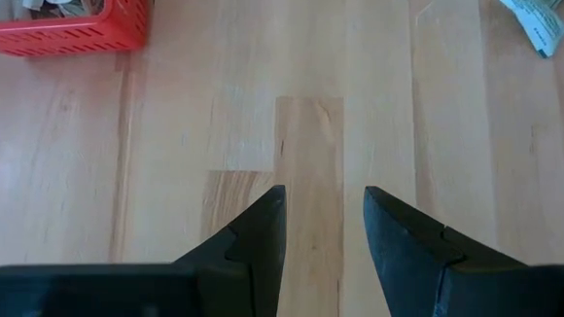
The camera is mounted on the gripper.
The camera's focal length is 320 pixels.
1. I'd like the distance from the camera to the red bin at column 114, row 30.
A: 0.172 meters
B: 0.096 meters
A
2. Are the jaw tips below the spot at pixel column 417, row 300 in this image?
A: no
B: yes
A
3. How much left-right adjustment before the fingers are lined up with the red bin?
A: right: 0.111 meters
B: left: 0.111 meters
B
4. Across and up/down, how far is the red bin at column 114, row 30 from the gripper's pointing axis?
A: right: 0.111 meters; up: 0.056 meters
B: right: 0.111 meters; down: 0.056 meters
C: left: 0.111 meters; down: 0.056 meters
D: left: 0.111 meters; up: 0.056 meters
D
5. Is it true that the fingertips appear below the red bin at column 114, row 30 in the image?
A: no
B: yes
B
